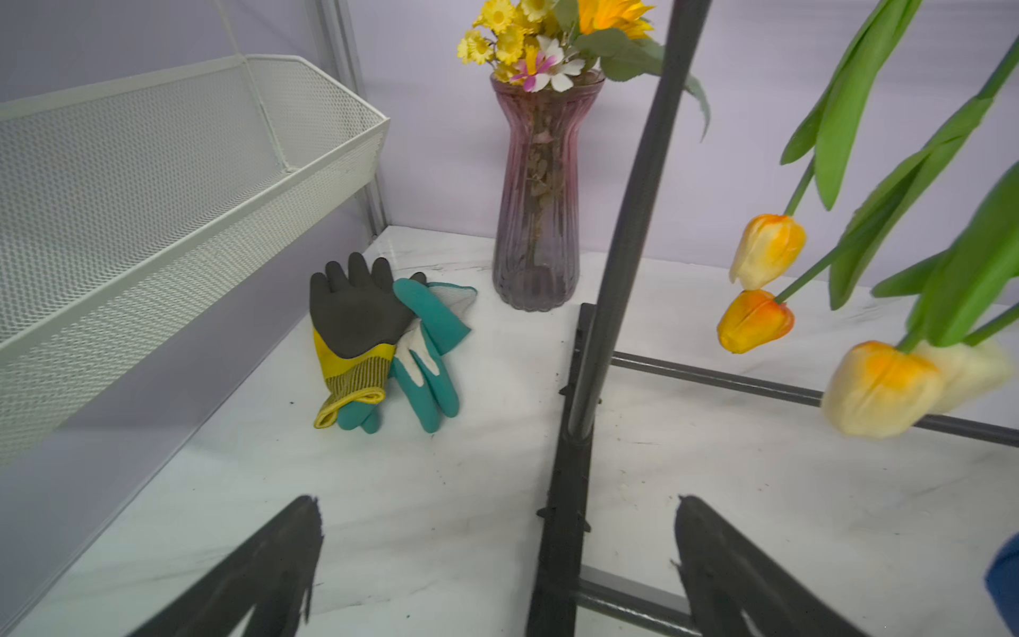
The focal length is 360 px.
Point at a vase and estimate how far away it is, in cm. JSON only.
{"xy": [535, 264], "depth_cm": 38.0}
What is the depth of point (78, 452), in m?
0.272
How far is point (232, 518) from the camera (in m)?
0.260
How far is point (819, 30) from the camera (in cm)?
34.0
